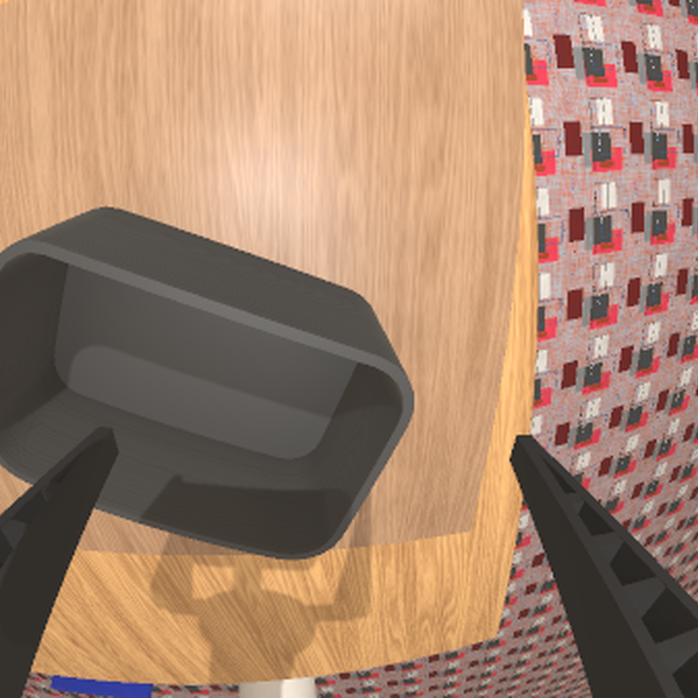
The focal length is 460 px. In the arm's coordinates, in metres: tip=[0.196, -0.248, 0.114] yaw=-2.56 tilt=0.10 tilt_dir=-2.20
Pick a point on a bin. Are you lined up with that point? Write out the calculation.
Bin: at (191, 382)
Where the gripper would land: (301, 342)
Error right in the image: about -0.050 m
Error up in the image: about -0.049 m
Image right, in the arm's axes = (cos(yaw), sin(yaw)) = (cos(-2.56), sin(-2.56)) = (-0.836, -0.549)
Image up, in the arm's axes = (-sin(yaw), cos(yaw)) = (0.549, -0.836)
Move = error right * image right + error up * image up = -0.050 * (-0.836, -0.549) + (-0.049) * (0.549, -0.836) = (0.015, 0.068) m
Target = tip + move = (0.196, -0.248) + (0.015, 0.068) = (0.211, -0.180) m
Distance to move = sqrt(0.015^2 + 0.068^2) = 0.070 m
Lined up (within 0.02 m)? 0.070 >= 0.02, so no
